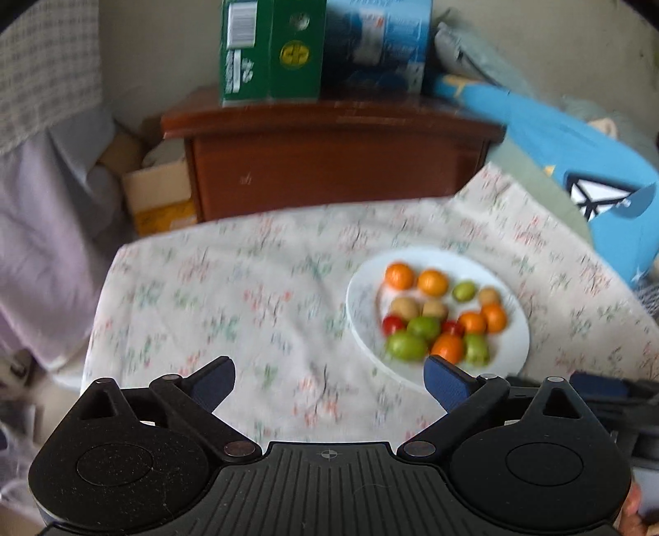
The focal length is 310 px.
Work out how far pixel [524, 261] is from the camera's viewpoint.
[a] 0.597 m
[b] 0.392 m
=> b
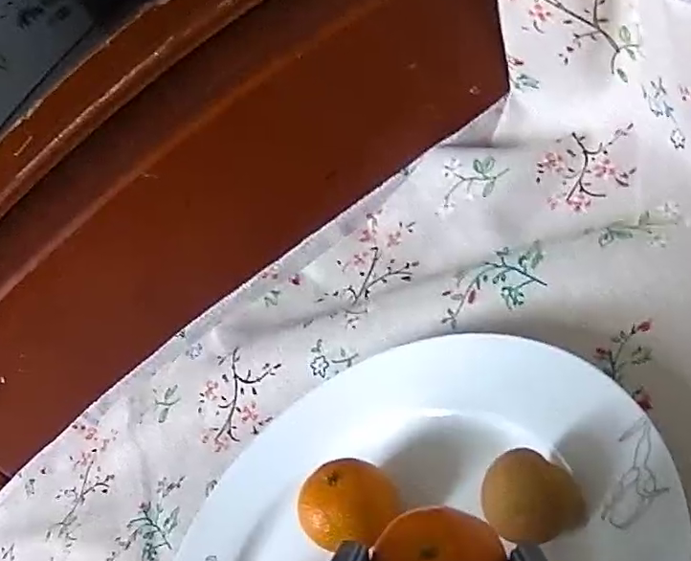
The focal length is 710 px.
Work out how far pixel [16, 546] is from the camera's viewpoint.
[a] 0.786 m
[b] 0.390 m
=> b
